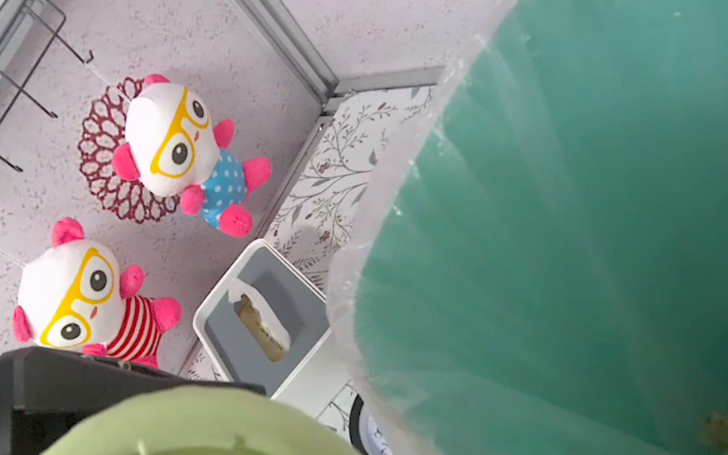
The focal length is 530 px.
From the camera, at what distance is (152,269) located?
2.219 ft

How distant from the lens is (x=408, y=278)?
0.680ft

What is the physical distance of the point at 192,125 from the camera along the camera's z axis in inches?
23.41

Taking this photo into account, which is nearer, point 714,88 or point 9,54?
point 714,88

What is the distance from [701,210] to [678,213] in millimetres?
10

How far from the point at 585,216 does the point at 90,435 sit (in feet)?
0.760

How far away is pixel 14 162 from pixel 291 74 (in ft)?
1.331

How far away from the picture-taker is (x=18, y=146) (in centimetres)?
53.4

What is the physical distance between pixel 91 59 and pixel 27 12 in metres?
0.093

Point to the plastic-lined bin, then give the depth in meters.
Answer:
[642, 205], 0.273 meters

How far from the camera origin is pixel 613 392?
29.1 centimetres

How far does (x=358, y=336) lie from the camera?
0.181 meters

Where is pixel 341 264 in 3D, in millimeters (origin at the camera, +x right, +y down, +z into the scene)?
(-10, 13, 204)

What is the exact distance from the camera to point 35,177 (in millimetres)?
550

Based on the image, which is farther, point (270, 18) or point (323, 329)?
point (270, 18)

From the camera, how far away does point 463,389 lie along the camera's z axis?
0.181 m

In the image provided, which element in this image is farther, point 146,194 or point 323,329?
point 146,194

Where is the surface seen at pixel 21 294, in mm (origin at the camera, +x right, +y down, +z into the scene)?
(-360, 61, 491)
